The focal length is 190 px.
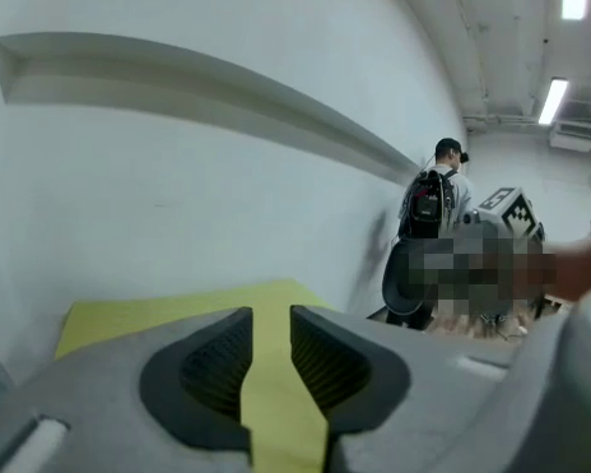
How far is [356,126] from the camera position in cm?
77.9

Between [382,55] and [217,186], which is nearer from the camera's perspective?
[217,186]

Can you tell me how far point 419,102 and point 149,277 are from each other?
1971 millimetres

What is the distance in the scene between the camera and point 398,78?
904 millimetres

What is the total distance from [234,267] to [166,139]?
0.524 meters

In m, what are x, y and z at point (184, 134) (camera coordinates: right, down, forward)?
(-0.347, -0.319, 0.491)

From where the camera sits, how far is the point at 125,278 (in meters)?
0.488

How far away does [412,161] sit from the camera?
1.208 metres

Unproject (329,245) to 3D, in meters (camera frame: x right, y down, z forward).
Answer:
(0.188, 0.051, 1.071)

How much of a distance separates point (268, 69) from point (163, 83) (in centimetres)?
32.9

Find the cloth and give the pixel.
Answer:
(158, 321)

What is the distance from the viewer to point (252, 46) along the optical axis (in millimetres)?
391

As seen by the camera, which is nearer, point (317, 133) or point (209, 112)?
point (209, 112)

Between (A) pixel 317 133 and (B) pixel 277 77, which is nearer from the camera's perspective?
(B) pixel 277 77

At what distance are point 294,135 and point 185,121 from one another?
1.445 ft

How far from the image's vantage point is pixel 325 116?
0.729 metres

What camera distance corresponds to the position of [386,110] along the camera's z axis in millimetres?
875

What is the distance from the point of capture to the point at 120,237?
1.488 ft
